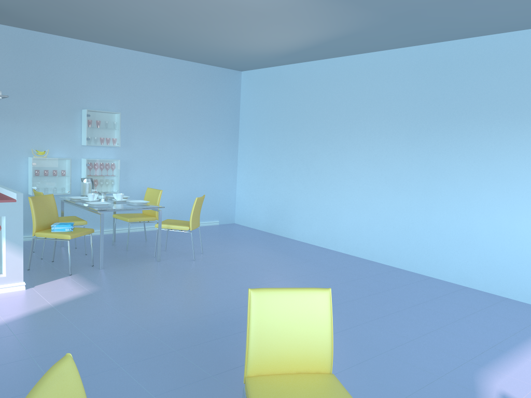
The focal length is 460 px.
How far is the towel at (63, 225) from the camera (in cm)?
446.1
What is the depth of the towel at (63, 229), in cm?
446.5
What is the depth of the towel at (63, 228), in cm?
446.1
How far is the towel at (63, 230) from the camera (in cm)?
446.1
